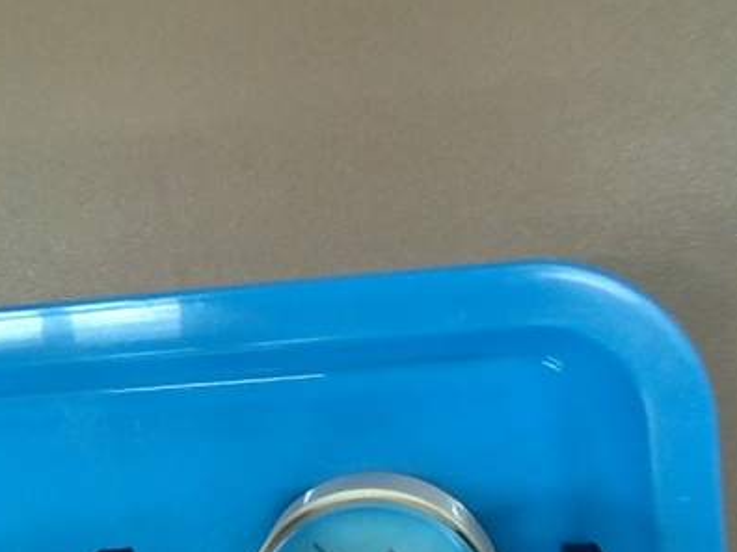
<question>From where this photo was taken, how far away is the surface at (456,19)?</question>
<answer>0.183 m.</answer>
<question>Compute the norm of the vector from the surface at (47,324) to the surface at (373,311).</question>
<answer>0.072 m.</answer>
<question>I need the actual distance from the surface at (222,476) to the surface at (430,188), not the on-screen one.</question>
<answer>0.093 m.</answer>
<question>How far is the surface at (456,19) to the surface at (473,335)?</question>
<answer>0.082 m.</answer>
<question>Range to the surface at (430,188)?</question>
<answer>0.184 m.</answer>
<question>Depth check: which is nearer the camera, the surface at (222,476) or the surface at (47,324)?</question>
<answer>The surface at (47,324).</answer>
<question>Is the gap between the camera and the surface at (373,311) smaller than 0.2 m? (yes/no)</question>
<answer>Yes.</answer>
